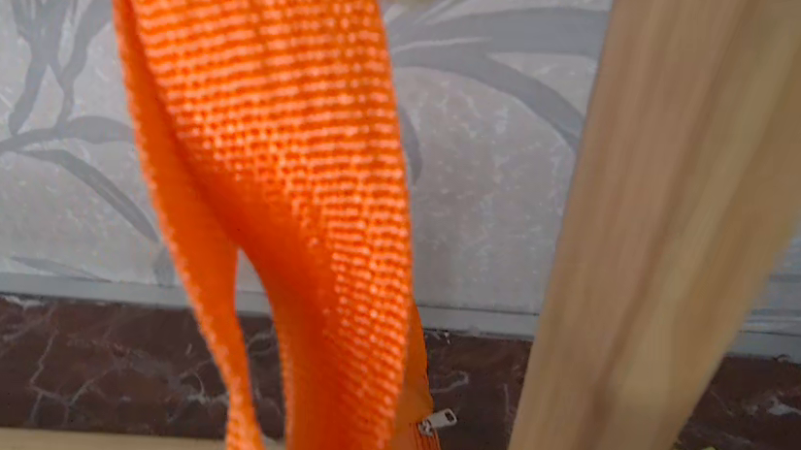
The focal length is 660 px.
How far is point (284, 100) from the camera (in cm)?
6.9
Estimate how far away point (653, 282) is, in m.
0.10
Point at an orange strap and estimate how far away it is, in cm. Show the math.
Position in the image: (250, 21)
Endpoints: (194, 308), (410, 272)
Apparent size = √((410 − 194)² + (308 − 272)²) = 219 px
Actual size ≈ 2.4 cm
Distance = focal length × actual size ÷ apparent size = 660 × 2.4 ÷ 219 = 7.2 cm
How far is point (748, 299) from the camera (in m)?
0.10
